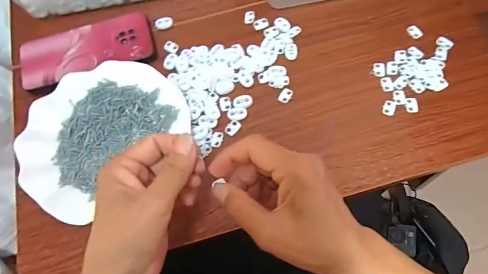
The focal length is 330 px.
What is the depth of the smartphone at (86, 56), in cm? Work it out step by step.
Edge pixels: (19, 69), (152, 32)
True size across the line of sight: about 17.3 cm
Apparent size = sqrt((152 - 19)^2 + (69 - 32)^2) = 138 px
Depth = focal length * true size / apparent size = 330 * 17.3 / 138 = 41.4 cm
